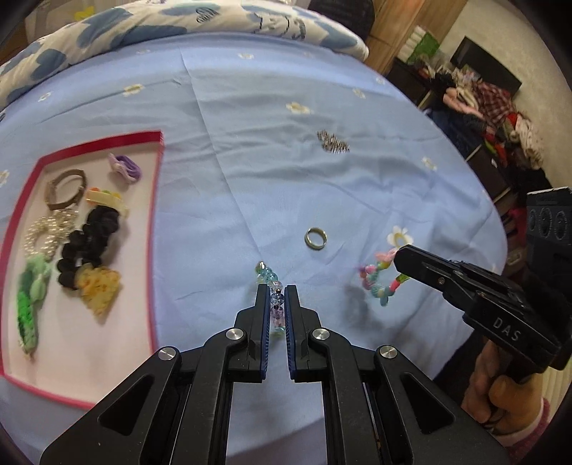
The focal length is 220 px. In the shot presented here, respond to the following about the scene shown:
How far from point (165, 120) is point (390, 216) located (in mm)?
351

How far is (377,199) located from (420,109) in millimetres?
1823

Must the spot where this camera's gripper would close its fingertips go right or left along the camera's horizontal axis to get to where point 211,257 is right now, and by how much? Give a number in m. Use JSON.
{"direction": "left", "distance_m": 0.057}

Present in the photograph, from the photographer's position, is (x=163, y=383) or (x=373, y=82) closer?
(x=163, y=383)

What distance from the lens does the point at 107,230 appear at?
0.469 ft

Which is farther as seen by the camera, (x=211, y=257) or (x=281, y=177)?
(x=281, y=177)

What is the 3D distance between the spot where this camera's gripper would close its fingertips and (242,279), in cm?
6.1

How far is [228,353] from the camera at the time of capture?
70 mm

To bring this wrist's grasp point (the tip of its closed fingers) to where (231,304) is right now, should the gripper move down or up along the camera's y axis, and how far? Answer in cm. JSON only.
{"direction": "down", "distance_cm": 2.1}

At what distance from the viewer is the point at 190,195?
0.22 m

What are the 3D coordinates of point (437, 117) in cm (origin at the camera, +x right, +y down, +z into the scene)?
(133.8, -97.3, 125.9)

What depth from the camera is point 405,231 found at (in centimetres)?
26.1

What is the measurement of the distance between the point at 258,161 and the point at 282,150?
0.151 ft

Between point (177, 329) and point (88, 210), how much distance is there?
0.16 meters

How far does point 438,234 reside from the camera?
0.27 m

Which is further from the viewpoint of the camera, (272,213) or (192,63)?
(192,63)

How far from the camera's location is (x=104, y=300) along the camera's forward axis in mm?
127

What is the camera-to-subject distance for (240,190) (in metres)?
0.23

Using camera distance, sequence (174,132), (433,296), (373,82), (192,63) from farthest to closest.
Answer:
(373,82) → (192,63) → (174,132) → (433,296)

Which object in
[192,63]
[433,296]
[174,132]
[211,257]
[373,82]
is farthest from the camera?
[373,82]

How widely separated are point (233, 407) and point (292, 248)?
0.502 ft

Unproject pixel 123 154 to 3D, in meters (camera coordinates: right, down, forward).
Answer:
(-0.193, -0.103, 0.216)

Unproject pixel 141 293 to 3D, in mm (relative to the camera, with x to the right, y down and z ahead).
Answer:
(-111, 48, 153)

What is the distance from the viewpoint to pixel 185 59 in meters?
0.39

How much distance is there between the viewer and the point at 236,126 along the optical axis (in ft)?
0.95

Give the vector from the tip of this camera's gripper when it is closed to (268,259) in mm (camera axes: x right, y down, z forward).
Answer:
(-6, -13, 70)

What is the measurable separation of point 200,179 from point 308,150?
16.4cm
